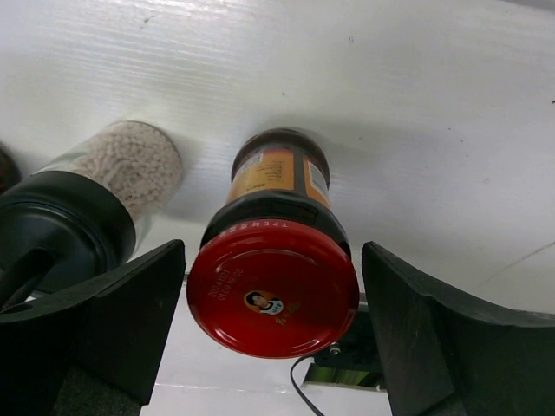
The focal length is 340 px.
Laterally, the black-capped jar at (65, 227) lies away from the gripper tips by nine centimetres left.
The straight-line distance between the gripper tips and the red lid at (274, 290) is three centimetres.
